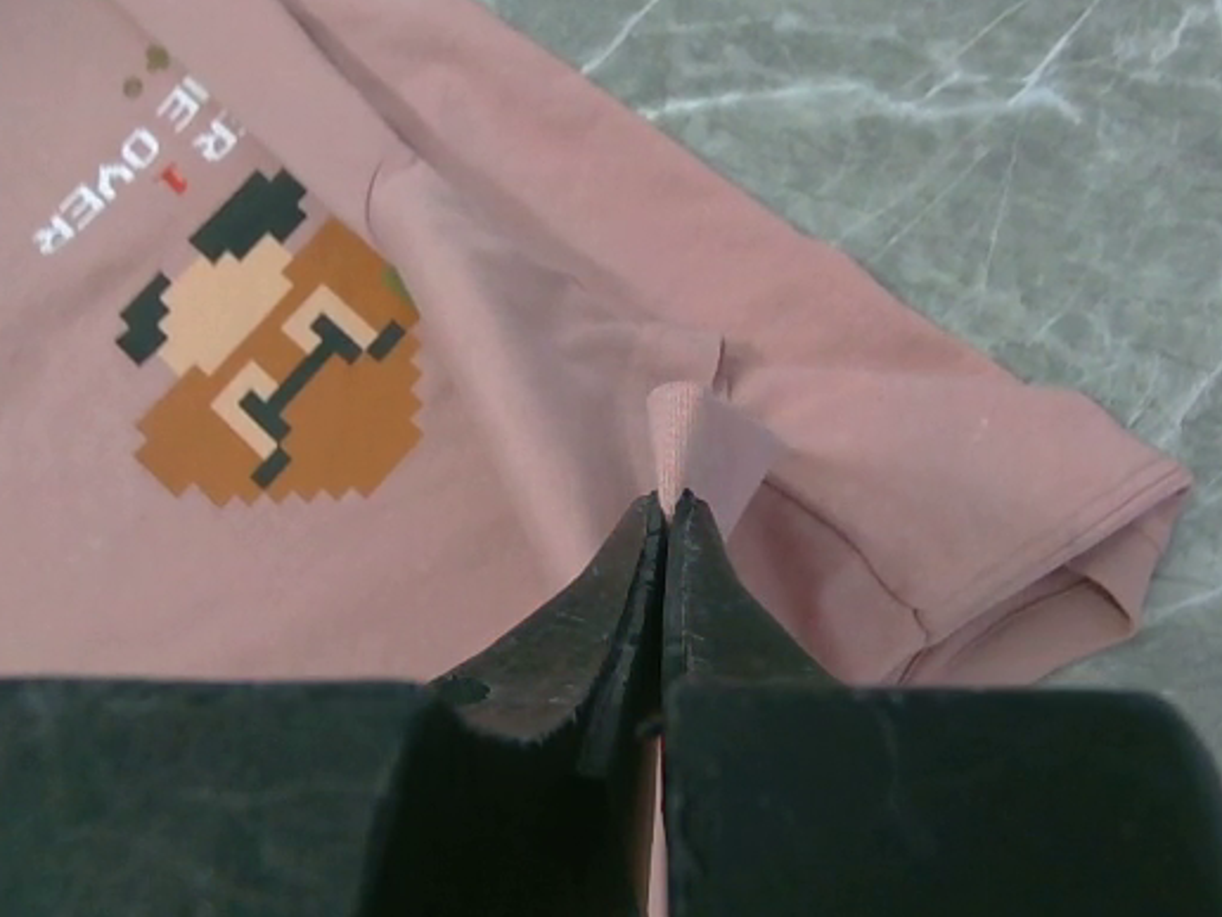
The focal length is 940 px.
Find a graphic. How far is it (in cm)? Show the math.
Position in the image: (287, 349)
Edge pixels: (162, 482), (383, 261)
Span in pixels = √((383 - 162)² + (482 - 261)²) = 313 px
Real span ≈ 10.1 cm
Distance from the camera = focal length × real span / span in pixels = 940 × 10.1 / 313 = 30.3 cm
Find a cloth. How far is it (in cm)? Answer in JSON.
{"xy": [330, 313], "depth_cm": 31.0}
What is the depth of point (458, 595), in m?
0.288
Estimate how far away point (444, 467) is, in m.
0.296
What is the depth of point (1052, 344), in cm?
29.3
